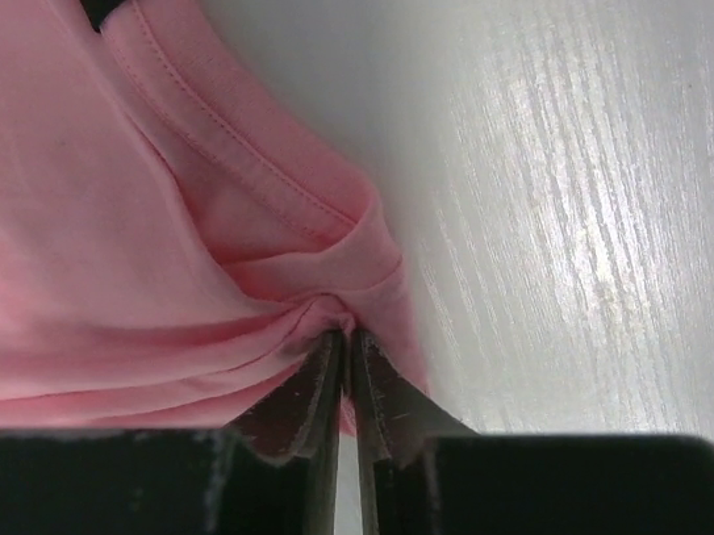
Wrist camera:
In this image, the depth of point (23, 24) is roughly 12.1 cm.
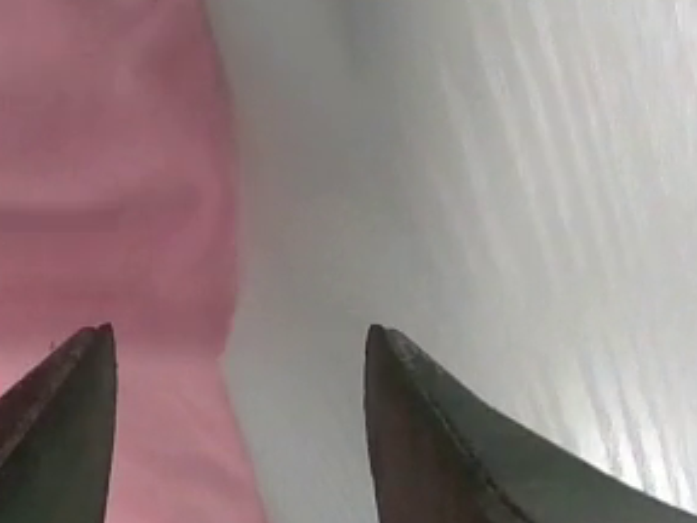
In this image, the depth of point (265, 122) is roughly 17.3 cm.
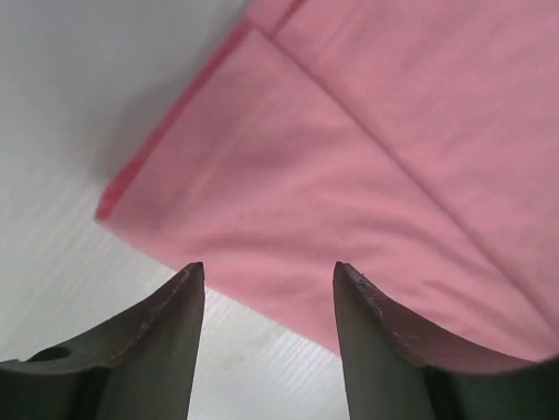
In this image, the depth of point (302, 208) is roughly 19.3 cm.
